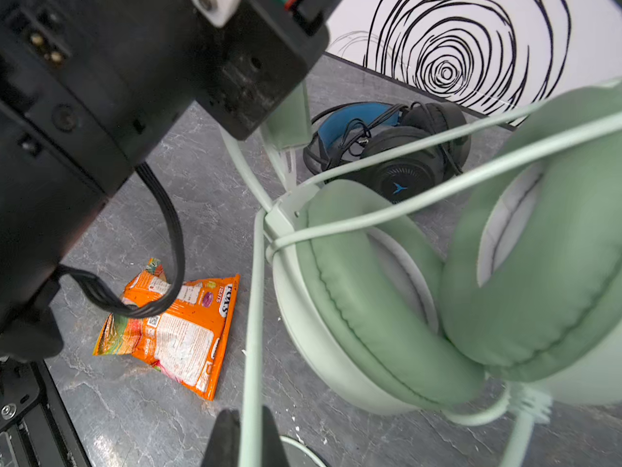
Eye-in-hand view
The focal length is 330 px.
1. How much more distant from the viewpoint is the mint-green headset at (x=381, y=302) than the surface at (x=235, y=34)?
That's about 5.9 centimetres.
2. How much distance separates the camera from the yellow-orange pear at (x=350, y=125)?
I don't see the yellow-orange pear anywhere in the frame.
